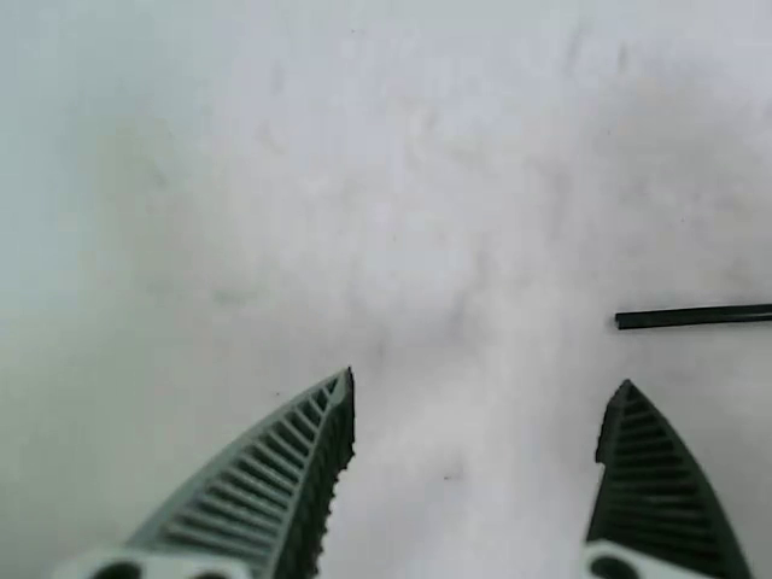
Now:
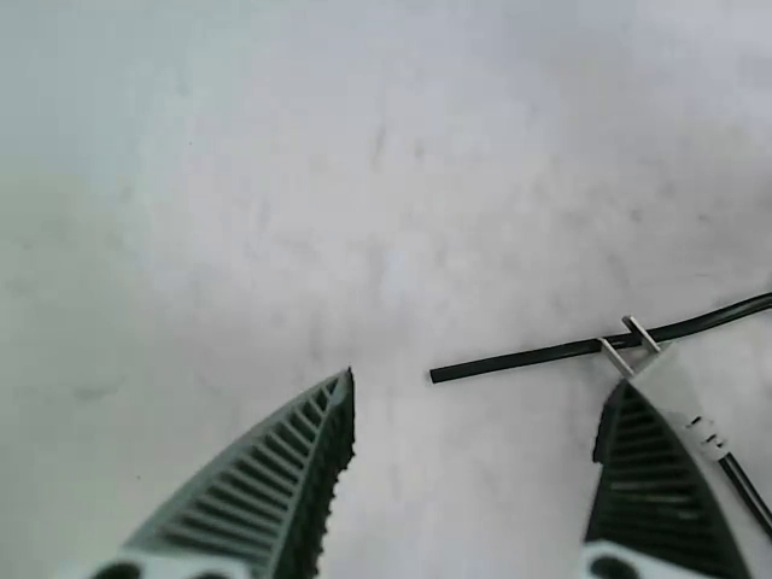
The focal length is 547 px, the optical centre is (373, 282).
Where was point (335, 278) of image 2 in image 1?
[511, 203]
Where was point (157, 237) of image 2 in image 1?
[307, 134]
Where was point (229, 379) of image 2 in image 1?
[376, 305]
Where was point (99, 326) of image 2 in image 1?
[236, 229]
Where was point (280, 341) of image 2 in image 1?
[438, 270]
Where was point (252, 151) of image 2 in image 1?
[426, 43]
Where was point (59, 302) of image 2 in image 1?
[194, 197]
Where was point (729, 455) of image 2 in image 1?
out of view
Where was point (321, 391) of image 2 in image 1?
on the gripper
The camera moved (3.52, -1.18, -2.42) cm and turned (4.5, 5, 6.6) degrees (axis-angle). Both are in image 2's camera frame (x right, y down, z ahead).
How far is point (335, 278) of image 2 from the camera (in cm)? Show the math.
In image 1: (511, 203)
Lens distortion: small
Without the rotation = (511, 203) rotated by (-4.5, -5, -6.6) degrees = (453, 235)
Shift in x = 453 − 335 = 118 px
Pixels from centre = 453 − 373 = 80 px
Depth = (focal length × move right − pixels from centre × move ahead) / shift = (547 × 3.52 − 80 × (-2.42)) / 118 = (1925.44 − (-193.6)) / 118 = 2119.04 / 118 = 18.0 cm
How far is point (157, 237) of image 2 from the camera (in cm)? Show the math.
In image 1: (307, 134)
Lens distortion: small
Without the rotation = (307, 134) rotated by (-4.5, -5, -6.6) degrees = (245, 188)
Shift in x = 245 − 157 = 88 px
Pixels from centre = 245 − 373 = -128 px
Depth = (focal length × move right − pixels from centre × move ahead) / shift = (547 × 3.52 − (-128) × (-2.42)) / 88 = (1925.44 − 309.76) / 88 = 1615.68 / 88 = 18.4 cm
